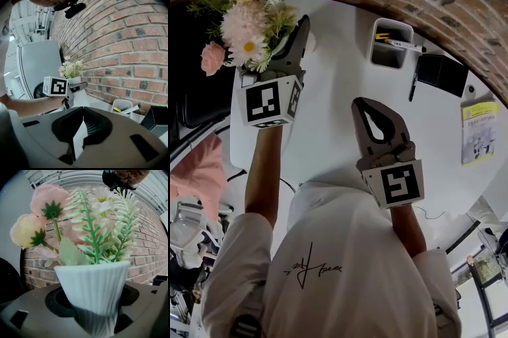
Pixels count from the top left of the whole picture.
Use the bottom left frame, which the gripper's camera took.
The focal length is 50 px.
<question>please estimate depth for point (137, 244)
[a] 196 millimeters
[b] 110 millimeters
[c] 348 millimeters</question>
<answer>[a]</answer>
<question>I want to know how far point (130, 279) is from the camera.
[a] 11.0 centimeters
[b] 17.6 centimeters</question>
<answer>[b]</answer>
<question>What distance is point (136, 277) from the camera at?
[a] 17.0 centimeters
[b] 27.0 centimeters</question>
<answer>[a]</answer>
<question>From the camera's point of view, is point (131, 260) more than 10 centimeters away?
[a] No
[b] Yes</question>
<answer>[b]</answer>
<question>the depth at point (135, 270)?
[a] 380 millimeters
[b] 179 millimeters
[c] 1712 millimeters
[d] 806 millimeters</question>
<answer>[b]</answer>
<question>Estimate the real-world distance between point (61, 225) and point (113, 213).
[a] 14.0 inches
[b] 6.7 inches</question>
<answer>[a]</answer>
